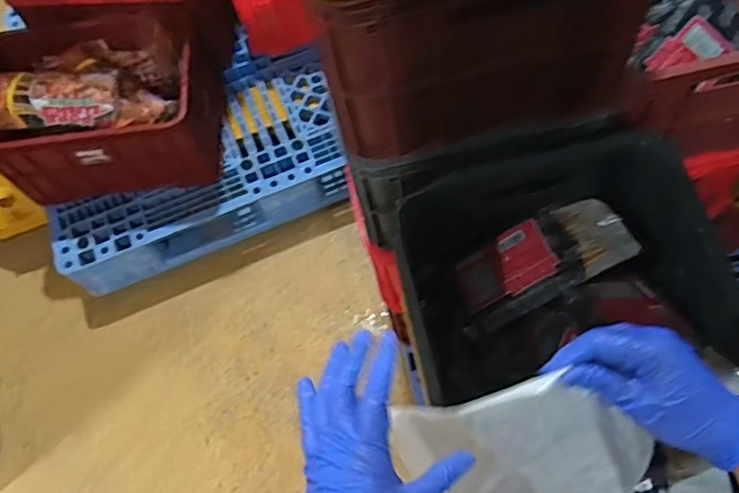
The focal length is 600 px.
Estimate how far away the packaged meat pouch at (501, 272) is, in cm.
78.6
